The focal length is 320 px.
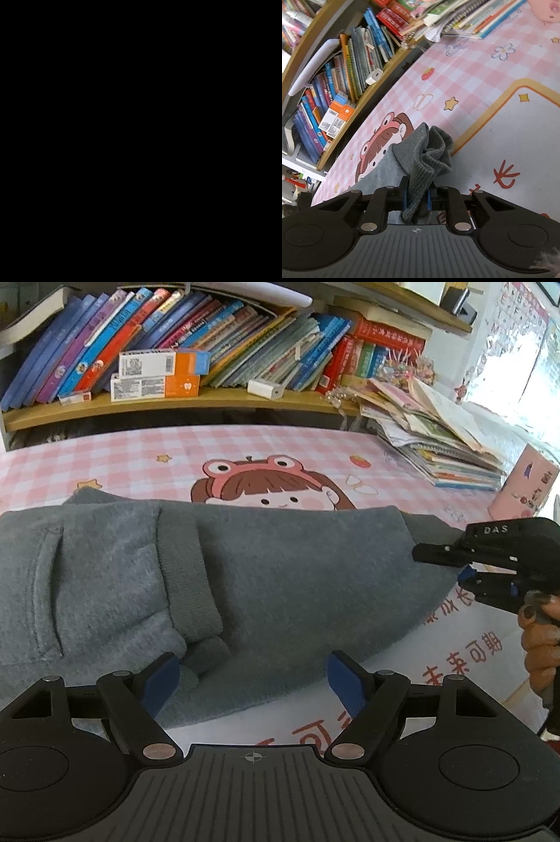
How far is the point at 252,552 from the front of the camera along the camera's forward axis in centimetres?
26.9

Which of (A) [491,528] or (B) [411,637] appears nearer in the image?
(A) [491,528]

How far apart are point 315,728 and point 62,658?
0.544 feet

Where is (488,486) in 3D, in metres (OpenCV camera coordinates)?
(0.461, -0.169, 0.588)

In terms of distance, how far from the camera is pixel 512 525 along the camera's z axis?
18.6cm

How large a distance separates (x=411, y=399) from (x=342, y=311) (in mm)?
259

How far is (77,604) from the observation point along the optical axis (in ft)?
0.52

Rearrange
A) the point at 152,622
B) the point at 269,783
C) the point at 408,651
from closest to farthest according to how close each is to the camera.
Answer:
the point at 269,783, the point at 152,622, the point at 408,651

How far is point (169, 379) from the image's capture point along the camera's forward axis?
17.08 inches

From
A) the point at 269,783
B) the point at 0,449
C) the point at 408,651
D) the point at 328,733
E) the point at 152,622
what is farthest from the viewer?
the point at 0,449

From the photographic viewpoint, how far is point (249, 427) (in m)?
0.51

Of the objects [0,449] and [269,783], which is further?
[0,449]

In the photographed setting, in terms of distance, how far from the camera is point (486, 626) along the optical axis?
303mm

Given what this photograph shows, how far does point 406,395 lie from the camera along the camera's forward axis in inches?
21.82

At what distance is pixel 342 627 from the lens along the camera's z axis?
0.812 feet

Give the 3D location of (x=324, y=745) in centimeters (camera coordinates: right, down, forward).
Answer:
(3.2, 12.2, 18.9)

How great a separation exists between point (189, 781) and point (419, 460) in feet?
1.96

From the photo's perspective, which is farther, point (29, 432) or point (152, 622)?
point (29, 432)

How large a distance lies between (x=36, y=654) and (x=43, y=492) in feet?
0.87

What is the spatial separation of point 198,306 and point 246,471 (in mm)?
324

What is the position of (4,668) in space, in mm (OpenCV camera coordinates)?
(-152, 57, 121)

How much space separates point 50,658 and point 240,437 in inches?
16.83

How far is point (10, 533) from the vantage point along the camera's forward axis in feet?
0.57
